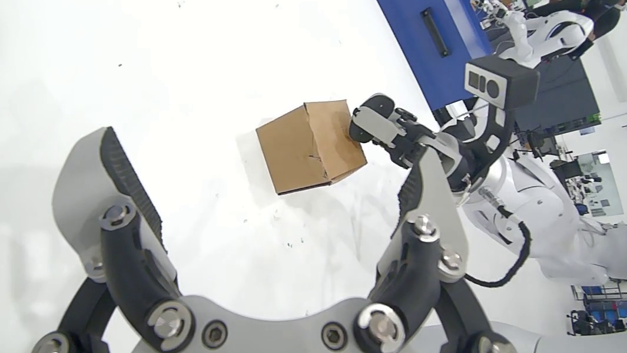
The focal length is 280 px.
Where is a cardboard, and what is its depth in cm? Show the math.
Location: (307, 145)
Edge pixels: (266, 161), (348, 133)
Size in pixels = √((348 - 266)² + (161 - 133)²) = 87 px
Real size ≈ 9.8 cm
Distance from the camera = focal length × real size / size in pixels = 280 × 9.8 / 87 = 31.5 cm
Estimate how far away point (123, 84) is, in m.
0.251
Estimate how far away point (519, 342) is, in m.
0.348
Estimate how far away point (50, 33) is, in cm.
22.3
